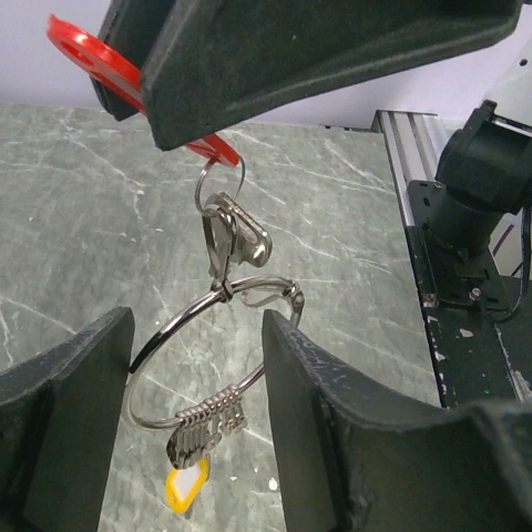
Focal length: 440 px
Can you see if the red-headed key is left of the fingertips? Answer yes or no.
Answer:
yes
